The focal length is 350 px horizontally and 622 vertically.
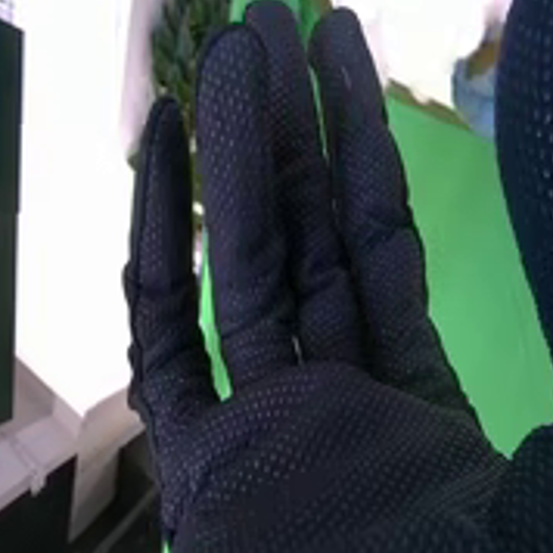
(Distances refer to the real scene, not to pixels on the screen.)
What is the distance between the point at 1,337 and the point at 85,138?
2.839 meters

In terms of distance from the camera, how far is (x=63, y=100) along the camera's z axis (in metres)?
3.082

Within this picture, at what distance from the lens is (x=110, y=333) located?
11.299 ft

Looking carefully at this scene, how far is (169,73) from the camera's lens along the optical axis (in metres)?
3.092

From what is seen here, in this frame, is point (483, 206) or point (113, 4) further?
point (113, 4)

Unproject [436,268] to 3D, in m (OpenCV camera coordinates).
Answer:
(0.357, -0.010, 0.760)

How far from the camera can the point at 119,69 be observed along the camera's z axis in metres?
2.966

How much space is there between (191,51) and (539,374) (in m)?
2.922

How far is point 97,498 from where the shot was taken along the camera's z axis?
3745 mm

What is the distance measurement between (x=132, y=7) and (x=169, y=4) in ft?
1.254

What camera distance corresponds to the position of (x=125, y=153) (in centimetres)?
316.2

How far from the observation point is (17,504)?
115.96 inches

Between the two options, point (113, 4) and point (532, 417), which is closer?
point (532, 417)

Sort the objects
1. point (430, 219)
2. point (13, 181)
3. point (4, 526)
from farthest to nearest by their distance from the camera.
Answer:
point (4, 526), point (430, 219), point (13, 181)

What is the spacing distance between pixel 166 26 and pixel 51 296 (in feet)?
5.646

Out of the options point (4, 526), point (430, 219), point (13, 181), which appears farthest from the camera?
point (4, 526)

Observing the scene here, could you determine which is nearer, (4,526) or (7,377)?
(7,377)

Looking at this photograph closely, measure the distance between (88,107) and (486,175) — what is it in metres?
3.164

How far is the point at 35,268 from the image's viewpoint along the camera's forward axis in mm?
3298

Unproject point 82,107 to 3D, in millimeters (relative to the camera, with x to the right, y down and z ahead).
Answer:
(-1638, -807, 3053)

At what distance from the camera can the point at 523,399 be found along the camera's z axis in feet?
2.279

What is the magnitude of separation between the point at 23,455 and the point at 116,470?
3.226 feet

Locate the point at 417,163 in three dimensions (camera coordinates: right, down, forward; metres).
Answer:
(0.319, -0.144, 0.771)
